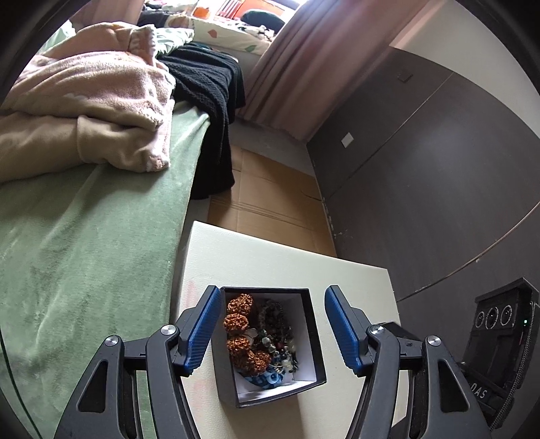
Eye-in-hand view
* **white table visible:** Yes.
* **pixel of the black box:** 270,341
